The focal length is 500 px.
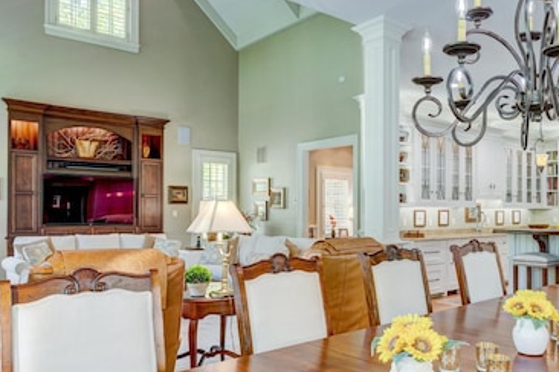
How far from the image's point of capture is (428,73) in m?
2.38

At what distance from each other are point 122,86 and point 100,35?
32.5 inches

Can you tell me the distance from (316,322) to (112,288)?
2.72ft

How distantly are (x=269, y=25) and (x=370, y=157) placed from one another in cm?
483

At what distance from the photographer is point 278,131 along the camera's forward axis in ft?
27.2

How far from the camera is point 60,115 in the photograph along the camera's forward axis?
8.30m

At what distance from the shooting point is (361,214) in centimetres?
614

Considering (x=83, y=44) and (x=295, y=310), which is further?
(x=83, y=44)

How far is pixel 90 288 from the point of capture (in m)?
1.61

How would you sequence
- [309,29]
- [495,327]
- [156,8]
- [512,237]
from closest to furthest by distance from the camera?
[495,327]
[512,237]
[309,29]
[156,8]

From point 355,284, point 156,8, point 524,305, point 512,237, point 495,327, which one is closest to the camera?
point 524,305

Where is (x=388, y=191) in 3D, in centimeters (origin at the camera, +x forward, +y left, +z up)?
(445, -100, -5)

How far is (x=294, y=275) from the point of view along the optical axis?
2.06 meters

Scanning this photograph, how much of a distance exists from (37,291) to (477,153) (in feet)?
24.3

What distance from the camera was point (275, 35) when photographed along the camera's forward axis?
28.0ft

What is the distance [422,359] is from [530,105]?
1761 mm

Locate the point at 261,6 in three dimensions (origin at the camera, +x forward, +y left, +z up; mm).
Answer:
(8545, 241, 2951)

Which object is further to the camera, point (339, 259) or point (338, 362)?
point (339, 259)

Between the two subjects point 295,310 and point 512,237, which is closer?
point 295,310

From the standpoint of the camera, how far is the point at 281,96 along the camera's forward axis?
824 centimetres

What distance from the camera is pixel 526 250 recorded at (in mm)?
4844

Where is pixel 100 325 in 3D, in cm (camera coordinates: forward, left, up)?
(159, 53, -42)

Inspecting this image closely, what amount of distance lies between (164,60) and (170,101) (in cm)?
72
